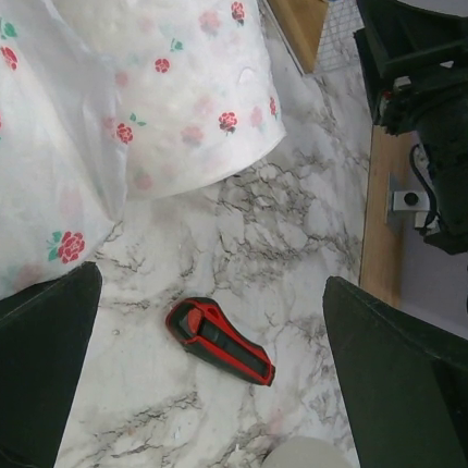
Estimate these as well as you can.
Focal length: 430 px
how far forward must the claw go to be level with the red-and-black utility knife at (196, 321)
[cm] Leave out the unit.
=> 7
